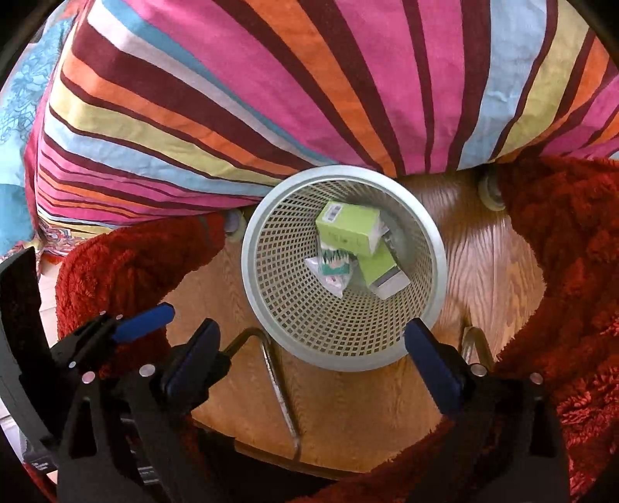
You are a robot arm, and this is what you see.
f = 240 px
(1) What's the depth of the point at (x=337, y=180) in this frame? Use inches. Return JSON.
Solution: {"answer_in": 10.0}
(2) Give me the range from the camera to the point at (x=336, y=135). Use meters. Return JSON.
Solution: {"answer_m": 0.162}
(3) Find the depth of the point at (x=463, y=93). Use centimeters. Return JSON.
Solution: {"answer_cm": 9.8}
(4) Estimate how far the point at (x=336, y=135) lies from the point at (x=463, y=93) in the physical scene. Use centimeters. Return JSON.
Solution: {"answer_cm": 9.8}
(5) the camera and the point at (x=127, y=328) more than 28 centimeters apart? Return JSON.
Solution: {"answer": false}
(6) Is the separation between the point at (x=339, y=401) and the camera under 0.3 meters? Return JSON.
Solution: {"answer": false}
